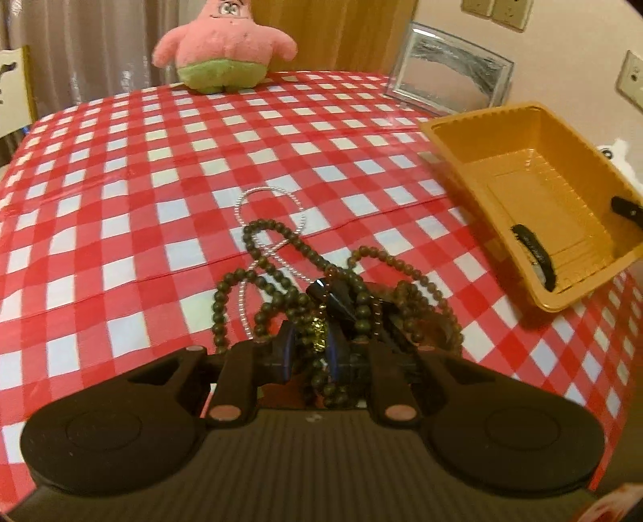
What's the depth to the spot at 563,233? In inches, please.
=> 10.1 in
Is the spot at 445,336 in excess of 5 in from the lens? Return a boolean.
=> true
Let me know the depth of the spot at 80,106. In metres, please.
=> 0.371 m
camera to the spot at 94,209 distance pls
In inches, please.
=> 8.7 in
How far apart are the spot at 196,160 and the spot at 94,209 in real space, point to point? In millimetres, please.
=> 121 mm
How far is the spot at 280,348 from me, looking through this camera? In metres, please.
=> 0.106 m
